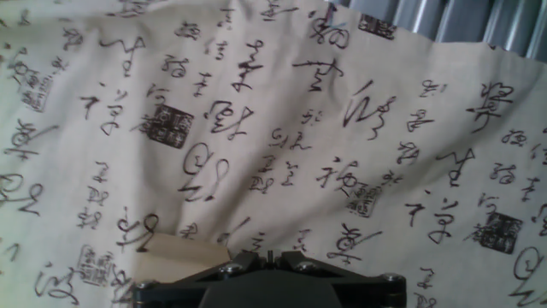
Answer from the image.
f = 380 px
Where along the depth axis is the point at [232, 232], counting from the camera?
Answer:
about 12.6 inches
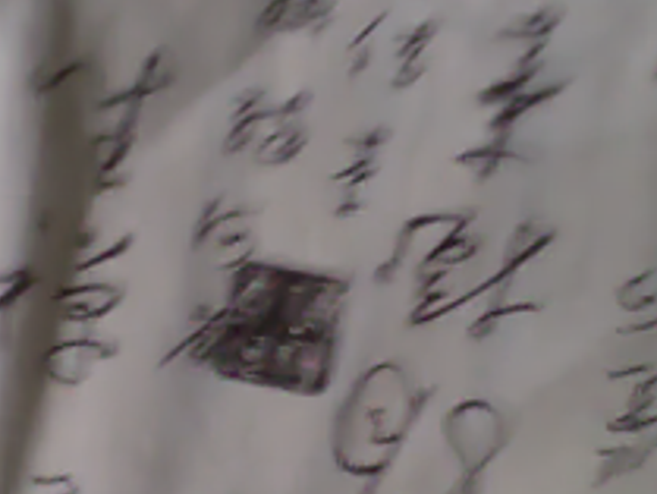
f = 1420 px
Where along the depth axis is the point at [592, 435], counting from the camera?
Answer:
about 14.1 inches
